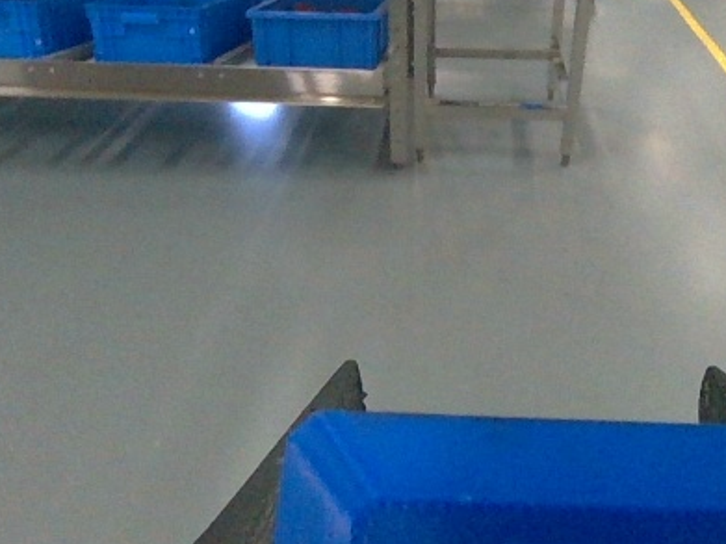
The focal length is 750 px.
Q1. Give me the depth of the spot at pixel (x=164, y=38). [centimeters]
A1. 213.9 cm

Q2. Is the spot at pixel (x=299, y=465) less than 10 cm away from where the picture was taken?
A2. yes

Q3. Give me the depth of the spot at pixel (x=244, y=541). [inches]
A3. 2.9 in

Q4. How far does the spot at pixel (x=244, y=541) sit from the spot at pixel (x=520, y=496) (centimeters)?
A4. 2.7 cm

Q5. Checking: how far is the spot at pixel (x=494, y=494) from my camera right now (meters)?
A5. 0.064 m

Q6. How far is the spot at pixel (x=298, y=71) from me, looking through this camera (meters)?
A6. 2.074 m

